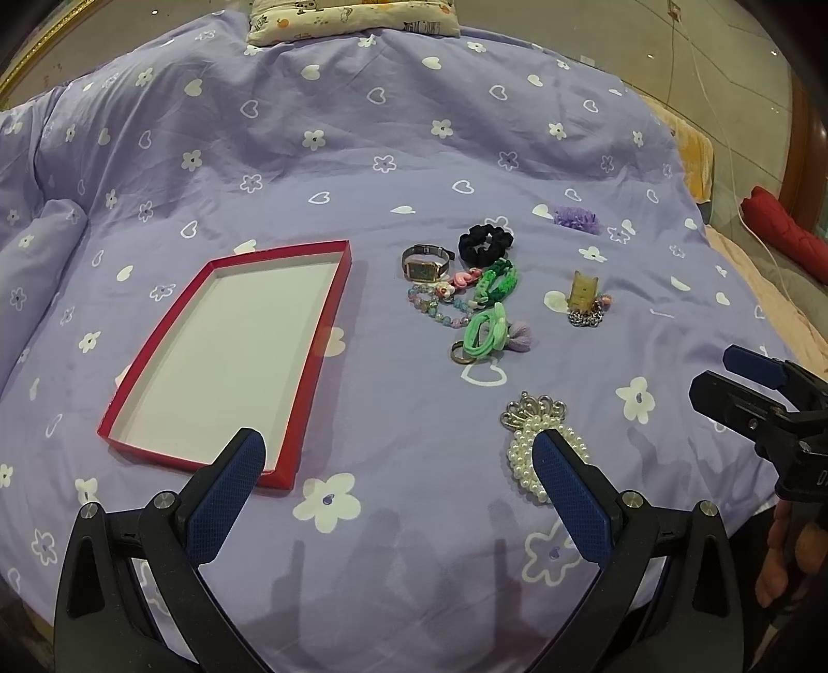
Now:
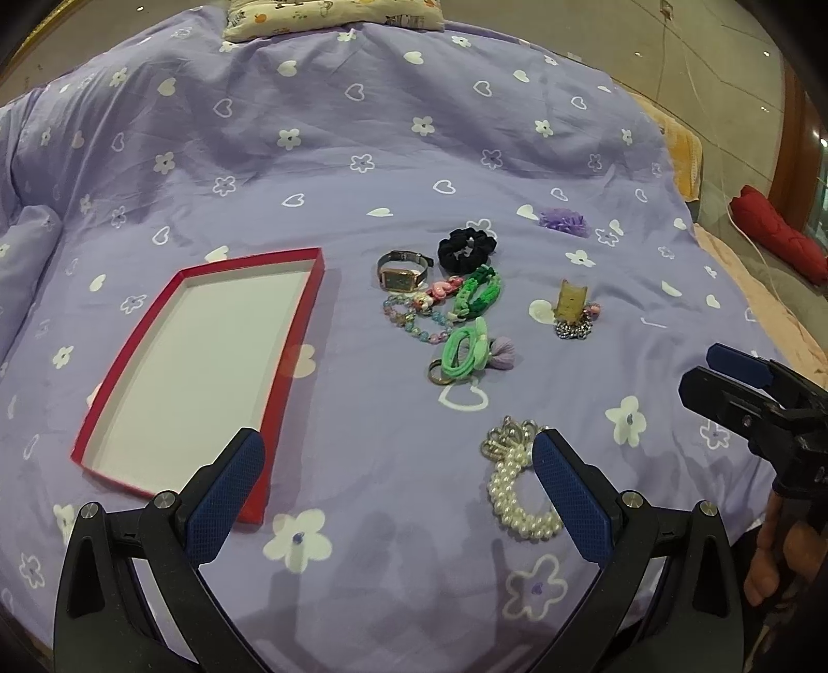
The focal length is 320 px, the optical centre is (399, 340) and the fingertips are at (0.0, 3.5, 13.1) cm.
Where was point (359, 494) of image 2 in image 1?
[387, 460]
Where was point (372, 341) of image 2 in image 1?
[397, 325]
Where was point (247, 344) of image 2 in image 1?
[278, 327]
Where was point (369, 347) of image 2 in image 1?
[395, 330]
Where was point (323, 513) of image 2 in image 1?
[352, 476]
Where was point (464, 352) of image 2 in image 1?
[484, 334]
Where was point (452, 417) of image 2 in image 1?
[473, 392]
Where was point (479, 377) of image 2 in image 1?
[498, 357]
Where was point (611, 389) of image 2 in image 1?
[621, 371]
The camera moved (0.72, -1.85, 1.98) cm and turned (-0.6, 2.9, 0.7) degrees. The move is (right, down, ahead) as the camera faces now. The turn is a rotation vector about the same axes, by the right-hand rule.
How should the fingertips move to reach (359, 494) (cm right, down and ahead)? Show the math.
In image 1: (387, 460)
Lens distortion: too large to triangulate
Depth by eye ~ 17.7 cm
Right of the camera ~ -2.4 cm
Down from the camera ~ 9.3 cm
Offset = (right, down, depth) - fingertips = (-2.4, 9.3, 17.7) - (0.0, 3.5, 13.1) = (-2.4, 5.8, 4.6) cm
Is that point where the fingertips would close? no
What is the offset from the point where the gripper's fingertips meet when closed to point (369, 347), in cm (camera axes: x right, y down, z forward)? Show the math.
In image 1: (395, 330)
Lens distortion: small
With the camera's turn undone = (395, 330) rotated by (0.6, -2.9, -0.7) degrees = (379, 327)
Disparity in y = 327 - 347 = -20 px
Pixels from centre = 327 - 340 = -13 px
Depth = (focal length * move down - pixels from centre * move ahead) / disparity = (320 * (-1.85) - (-13) * 1.98) / (-20) = (-592 - (-25.74)) / (-20) = -566.26 / (-20) = 28.3 cm
Right of the camera = (x - centre x) * depth / focal length = (369 - 399) * 28.3 / 320 = -2.7 cm
Down from the camera = (y - centre y) * depth / focal length = (347 - 340) * 28.3 / 320 = 0.6 cm
Offset = (right, down, depth) - fingertips = (-2.7, 0.6, 28.3) - (0.0, 3.5, 13.1) = (-2.7, -2.9, 15.2) cm
Is that point where the fingertips would close? no
